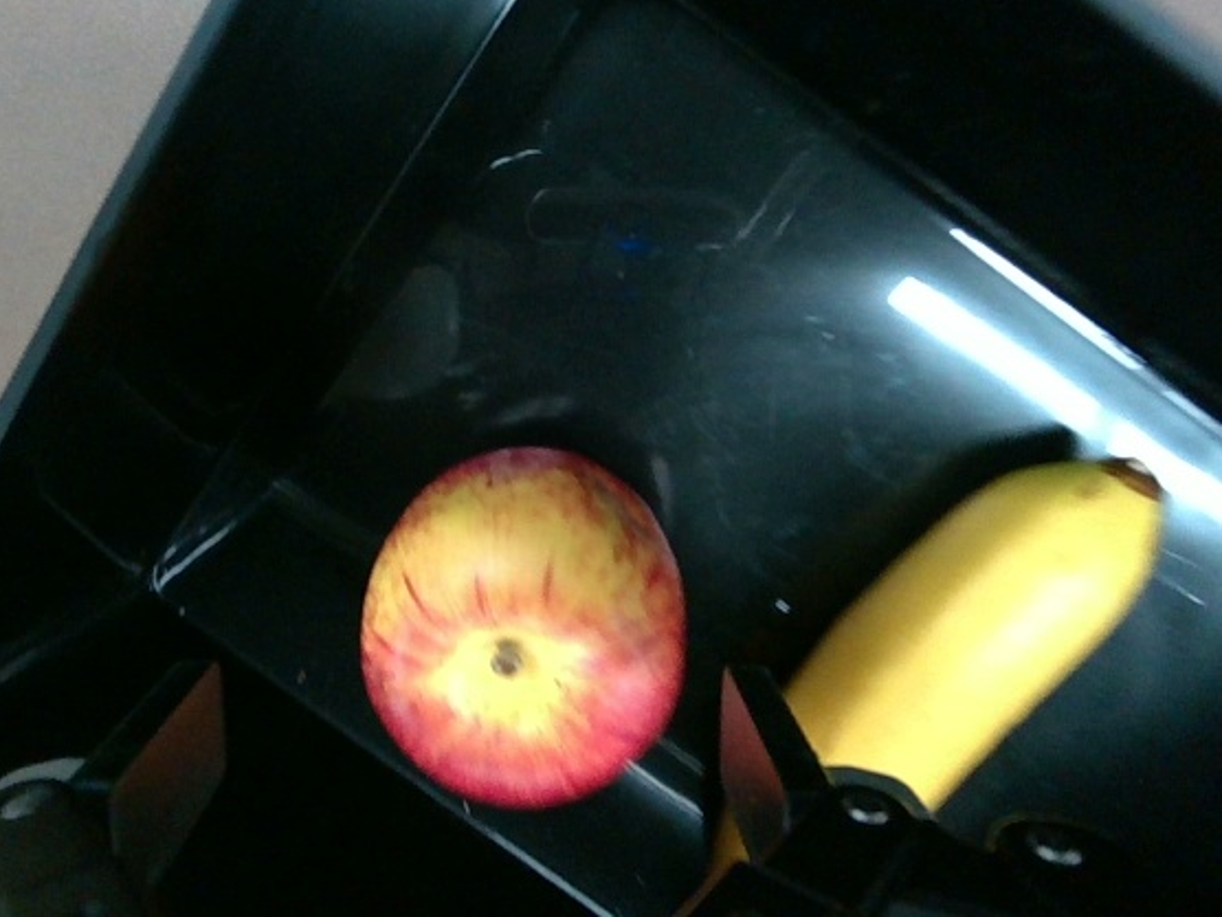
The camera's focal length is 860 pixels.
Cropping steadily from the right border, which object starts losing pixels first: the apple or the banana?
A) the banana B) the apple
Answer: A
Using only one horizontal arrow key, which one, left or right, walks a crosshair from the apple onto the banana?
A) left B) right
Answer: B
